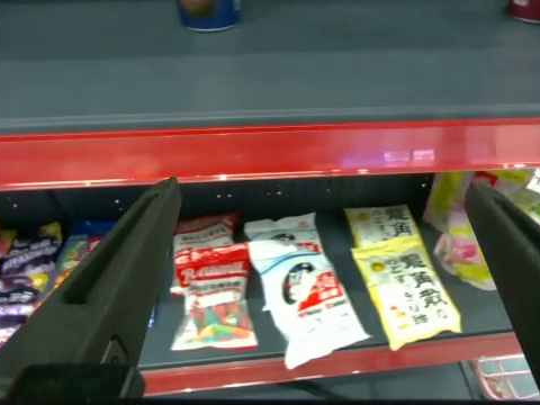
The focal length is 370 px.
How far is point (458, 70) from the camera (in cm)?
33.2
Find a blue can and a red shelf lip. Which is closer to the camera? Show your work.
Blue can: at (209, 16), depth: about 37.8 cm
Red shelf lip: at (109, 158), depth: about 26.6 cm
Comparison: 26.6 < 37.8
Closer to the camera: red shelf lip
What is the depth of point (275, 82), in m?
0.31
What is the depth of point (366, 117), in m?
0.27
